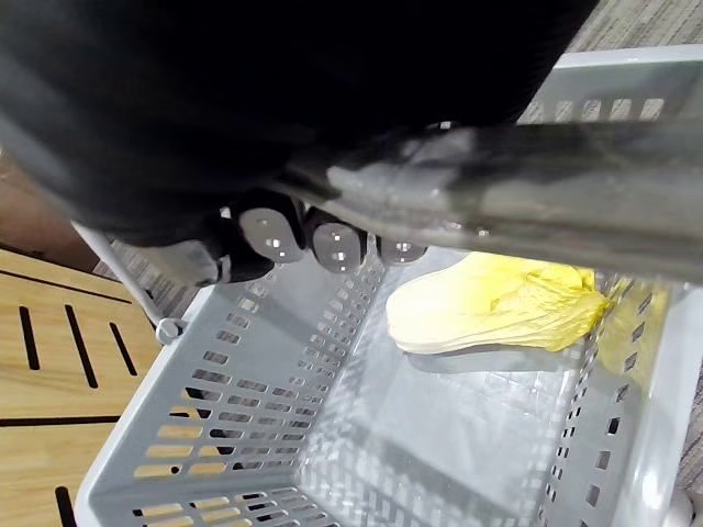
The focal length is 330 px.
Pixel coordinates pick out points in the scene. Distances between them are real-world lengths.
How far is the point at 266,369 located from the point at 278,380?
0.02 metres

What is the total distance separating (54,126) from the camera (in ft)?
0.15

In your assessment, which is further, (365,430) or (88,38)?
(365,430)

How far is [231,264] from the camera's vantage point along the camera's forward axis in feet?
0.30

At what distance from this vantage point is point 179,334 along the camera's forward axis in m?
0.21

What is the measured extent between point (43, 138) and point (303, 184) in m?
0.04

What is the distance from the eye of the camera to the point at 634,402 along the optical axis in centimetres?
11.6

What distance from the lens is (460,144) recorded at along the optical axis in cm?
5.3

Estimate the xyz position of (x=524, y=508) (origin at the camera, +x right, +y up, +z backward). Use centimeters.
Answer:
(13.5, -17.3, -24.5)

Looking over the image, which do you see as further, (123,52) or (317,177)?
(317,177)

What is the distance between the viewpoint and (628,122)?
0.144 ft

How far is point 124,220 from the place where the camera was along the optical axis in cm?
6.2

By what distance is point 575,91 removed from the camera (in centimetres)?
17.9

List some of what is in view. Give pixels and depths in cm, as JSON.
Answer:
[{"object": "basket", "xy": [221, 429], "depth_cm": 24.6}, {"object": "yellow cabbage leaf", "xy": [494, 313], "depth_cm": 27.8}]

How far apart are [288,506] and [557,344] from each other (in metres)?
0.26

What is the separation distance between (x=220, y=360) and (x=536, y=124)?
9.04 inches

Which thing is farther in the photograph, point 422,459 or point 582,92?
point 422,459

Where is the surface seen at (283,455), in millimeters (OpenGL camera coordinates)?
(-55, -167, -310)
